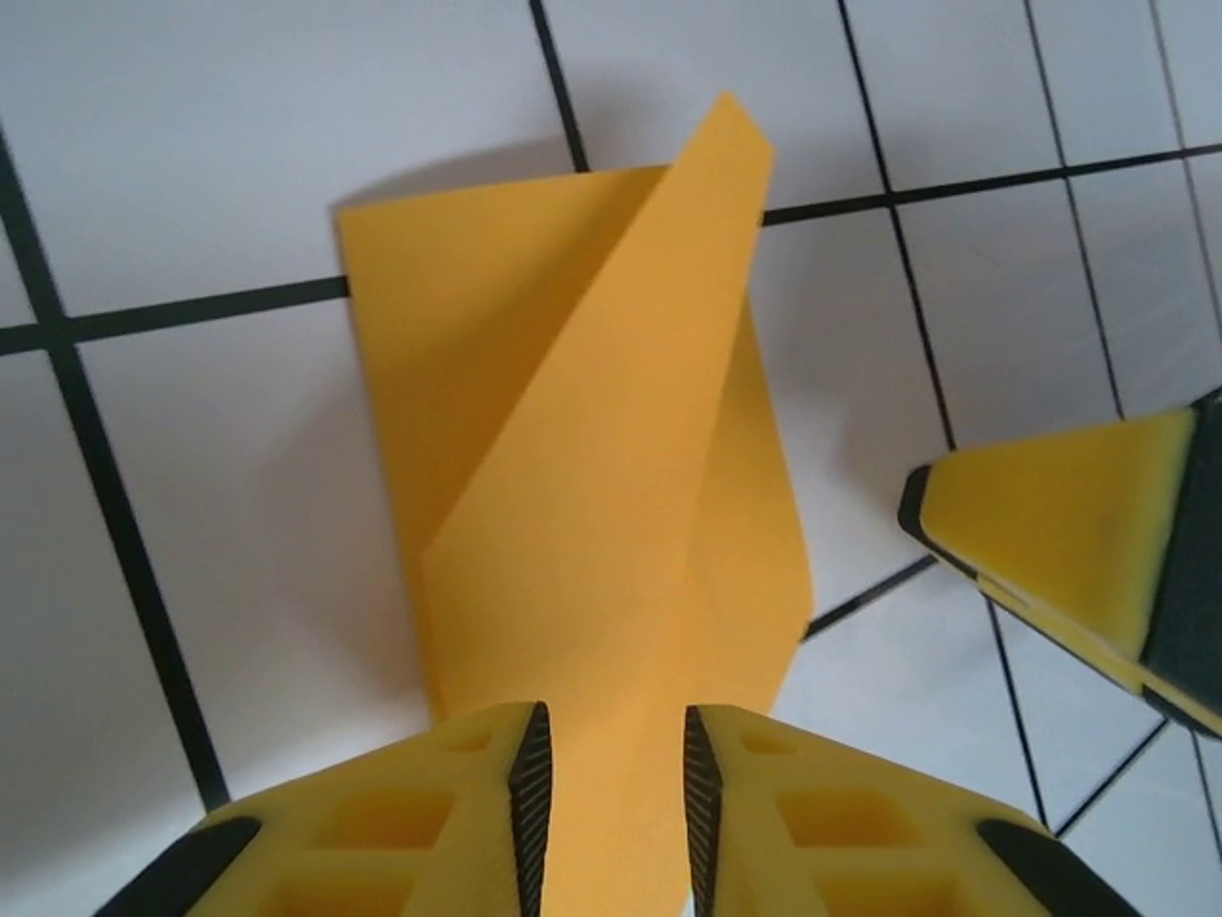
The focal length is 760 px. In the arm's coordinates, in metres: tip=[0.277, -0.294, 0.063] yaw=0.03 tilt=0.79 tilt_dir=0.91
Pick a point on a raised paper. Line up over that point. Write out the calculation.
Raised paper: pixel (571, 478)
Going straight down, the gripper lands at: (480, 685)
Error right in the image ≈ 0.011 m
Error up in the image ≈ 0.036 m
Image right, in the arm's axes = (cos(yaw), sin(yaw)) = (cos(0.03), sin(0.03)) = (1.000, 0.030)
Image up, in the arm's axes = (-sin(yaw), cos(yaw)) = (-0.030, 1.000)
Move = error right · image right + error up · image up = 0.011 · (1.000, 0.030) + 0.036 · (-0.030, 1.000) = (0.010, 0.036) m
Goal = tip + move = (0.277, -0.294) + (0.010, 0.036) = (0.287, -0.258) m
Distance to move = √(0.010² + 0.036²) = 0.037 m
Lined up before the move (within 0.02 m)? 0.037 ≥ 0.02, so no
